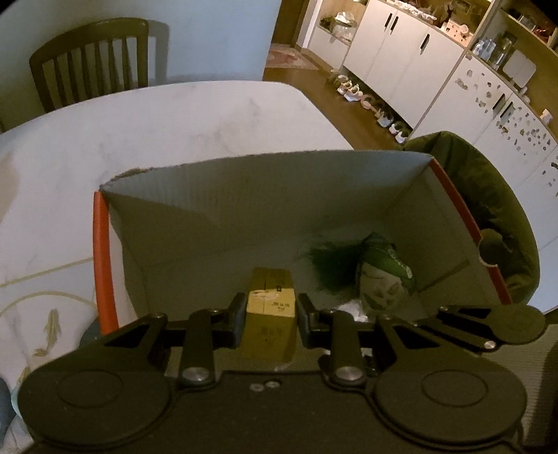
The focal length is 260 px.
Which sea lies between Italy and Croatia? The Adriatic Sea lies between Italy and Croatia.
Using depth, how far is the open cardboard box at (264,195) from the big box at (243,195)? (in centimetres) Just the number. 1.7
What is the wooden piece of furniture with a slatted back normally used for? Sitting on
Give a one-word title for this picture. Grasping
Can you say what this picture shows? A black gripper reaches into an open box on a pale table and holds a small yellowish block, with a room of white cabinets behind.
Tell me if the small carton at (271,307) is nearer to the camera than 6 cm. no
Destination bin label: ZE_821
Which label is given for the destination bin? The destination bin's label is ZE_821.
